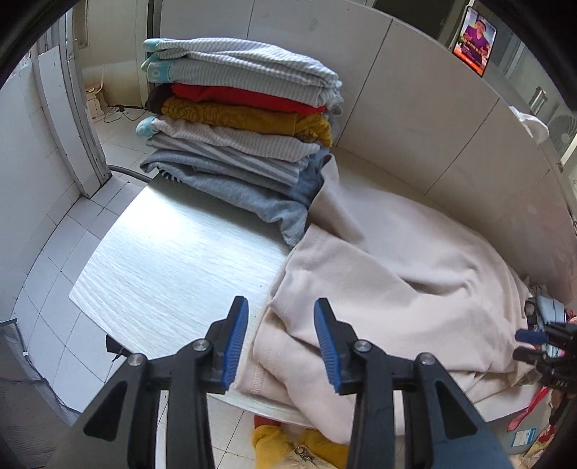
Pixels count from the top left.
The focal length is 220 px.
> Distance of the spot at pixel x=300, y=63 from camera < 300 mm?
yes
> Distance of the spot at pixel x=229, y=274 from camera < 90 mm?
no
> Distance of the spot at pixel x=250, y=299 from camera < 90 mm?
no
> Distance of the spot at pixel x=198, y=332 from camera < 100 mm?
no
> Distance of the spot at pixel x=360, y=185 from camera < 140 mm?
no
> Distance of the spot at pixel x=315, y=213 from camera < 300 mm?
yes
